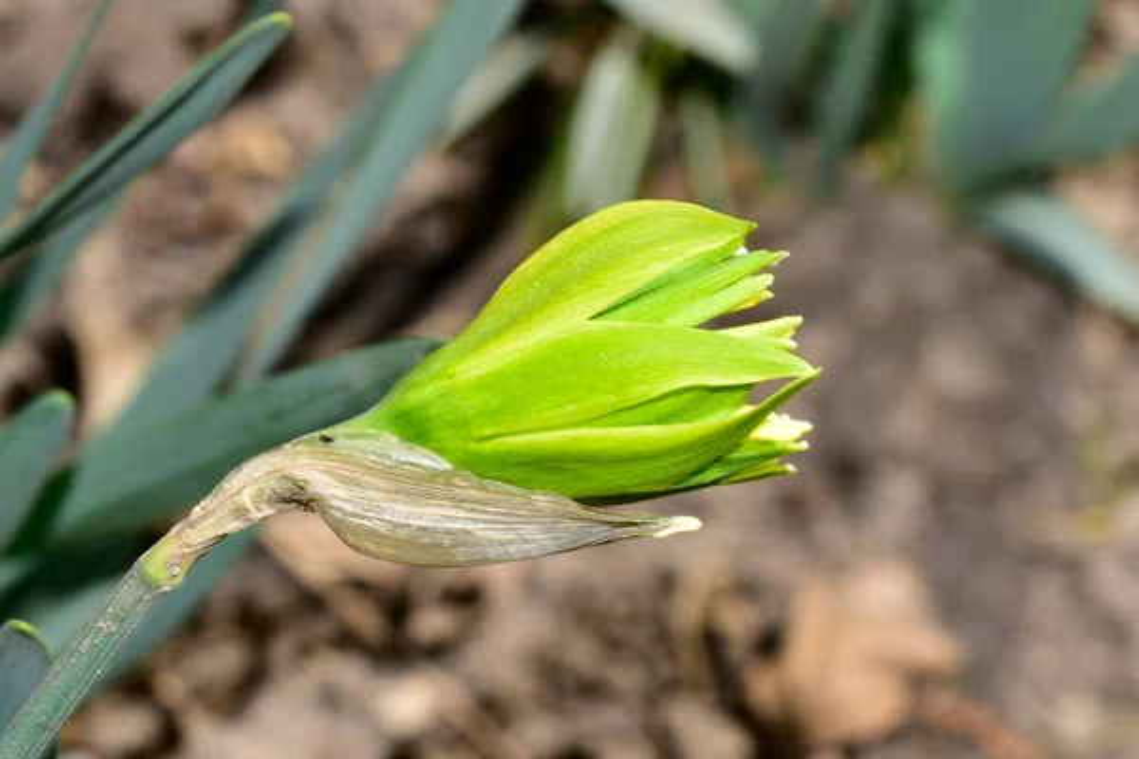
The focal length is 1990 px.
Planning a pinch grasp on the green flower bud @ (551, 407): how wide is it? To grasp the green flower bud @ (551, 407), the gripper must open about 0.025m.
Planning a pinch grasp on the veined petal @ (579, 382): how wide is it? To grasp the veined petal @ (579, 382), the gripper must open about 0.008m.
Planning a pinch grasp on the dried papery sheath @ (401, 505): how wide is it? To grasp the dried papery sheath @ (401, 505), the gripper must open about 0.011m.
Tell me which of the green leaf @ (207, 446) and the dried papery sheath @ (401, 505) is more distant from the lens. Depth comparison of the green leaf @ (207, 446) and the dried papery sheath @ (401, 505): the farther is the green leaf.
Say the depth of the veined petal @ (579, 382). The veined petal @ (579, 382) has a depth from the camera of 0.183m.
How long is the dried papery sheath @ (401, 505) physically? The span of the dried papery sheath @ (401, 505) along its longest direction is 0.045m.
